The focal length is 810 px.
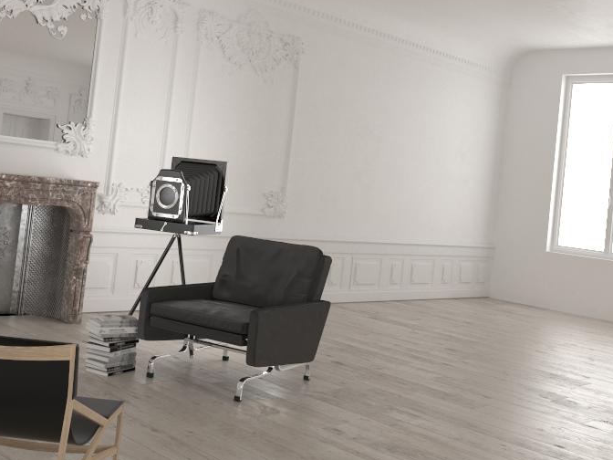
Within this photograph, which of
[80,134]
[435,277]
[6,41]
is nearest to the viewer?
[6,41]

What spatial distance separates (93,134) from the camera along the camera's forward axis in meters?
7.50

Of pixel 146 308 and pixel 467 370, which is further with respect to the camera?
pixel 467 370

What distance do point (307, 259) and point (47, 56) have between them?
3.17 metres

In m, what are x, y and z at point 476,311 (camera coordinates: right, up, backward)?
(2.23, -1.06, -10.71)

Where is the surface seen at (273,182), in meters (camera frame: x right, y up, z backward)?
(-0.38, 0.55, -9.16)

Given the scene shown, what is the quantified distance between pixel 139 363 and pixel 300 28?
479 centimetres

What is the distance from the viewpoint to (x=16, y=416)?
113 inches

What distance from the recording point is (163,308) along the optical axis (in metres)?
5.42

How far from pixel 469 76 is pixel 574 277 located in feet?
10.7

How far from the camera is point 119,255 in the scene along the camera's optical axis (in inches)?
309

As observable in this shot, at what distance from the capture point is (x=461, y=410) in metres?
5.55

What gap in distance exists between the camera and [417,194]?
436 inches

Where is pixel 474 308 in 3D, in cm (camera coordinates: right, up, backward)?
(228, -105, -1107)

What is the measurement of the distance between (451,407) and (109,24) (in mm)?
4627

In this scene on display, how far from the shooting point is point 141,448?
4137 millimetres

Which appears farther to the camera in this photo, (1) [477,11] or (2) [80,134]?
(1) [477,11]

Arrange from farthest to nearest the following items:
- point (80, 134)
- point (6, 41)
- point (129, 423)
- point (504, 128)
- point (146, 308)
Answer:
point (504, 128)
point (80, 134)
point (6, 41)
point (146, 308)
point (129, 423)

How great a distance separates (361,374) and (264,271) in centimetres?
115

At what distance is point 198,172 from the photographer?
6.36m

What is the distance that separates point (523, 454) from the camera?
15.4 feet

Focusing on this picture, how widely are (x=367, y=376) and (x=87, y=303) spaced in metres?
2.90

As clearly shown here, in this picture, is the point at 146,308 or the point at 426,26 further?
the point at 426,26
